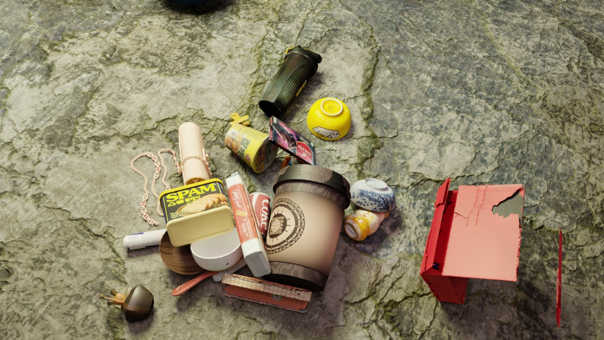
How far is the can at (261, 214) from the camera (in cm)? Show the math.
Endpoints: (252, 192), (265, 236)
Physical span: about 10.1 cm
Span in the image = sqrt((265 - 252)^2 + (236 - 192)^2) = 46 px
Focal length: about 430 px
Depth = focal length * physical span / span in the image = 430 * 10.1 / 46 = 94.4 cm
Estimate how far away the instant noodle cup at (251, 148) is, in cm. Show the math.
Endpoints: (229, 127), (271, 164)
Physical span: about 13.3 cm
Span in the image = sqrt((271 - 229)^2 + (164 - 127)^2) = 56 px
Depth = focal length * physical span / span in the image = 430 * 13.3 / 56 = 102.1 cm
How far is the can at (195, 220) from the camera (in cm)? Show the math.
Endpoints: (165, 226), (230, 207)
Physical span: about 13.9 cm
Span in the image = sqrt((230 - 165)^2 + (226 - 207)^2) = 68 px
Depth = focal length * physical span / span in the image = 430 * 13.9 / 68 = 87.9 cm
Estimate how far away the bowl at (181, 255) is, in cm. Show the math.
Endpoints: (159, 244), (204, 270)
Physical span: about 11.0 cm
Span in the image = sqrt((204 - 159)^2 + (270 - 244)^2) = 52 px
Depth = focal length * physical span / span in the image = 430 * 11.0 / 52 = 91.0 cm
